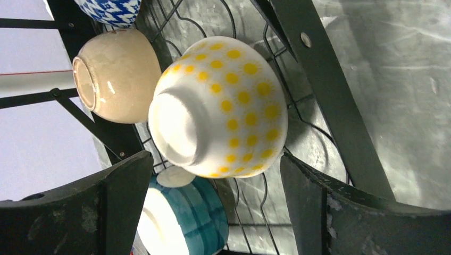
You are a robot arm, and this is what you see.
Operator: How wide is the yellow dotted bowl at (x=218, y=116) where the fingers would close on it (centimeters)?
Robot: 9.4 centimeters.
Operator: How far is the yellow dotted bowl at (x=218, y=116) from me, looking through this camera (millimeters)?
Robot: 141 millimeters.
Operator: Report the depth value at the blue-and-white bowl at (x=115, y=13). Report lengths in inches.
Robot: 9.7 inches.
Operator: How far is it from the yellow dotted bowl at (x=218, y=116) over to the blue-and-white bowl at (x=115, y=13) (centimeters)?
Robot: 19.6 centimeters.
